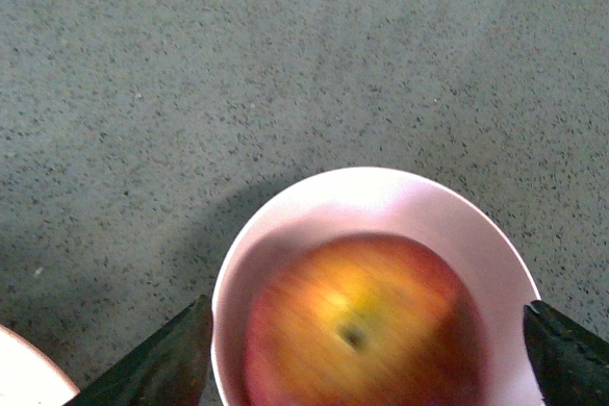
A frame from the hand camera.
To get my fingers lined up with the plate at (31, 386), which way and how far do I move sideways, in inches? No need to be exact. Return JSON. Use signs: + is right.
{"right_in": -4}
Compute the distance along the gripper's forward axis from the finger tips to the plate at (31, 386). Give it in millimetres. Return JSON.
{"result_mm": 12}
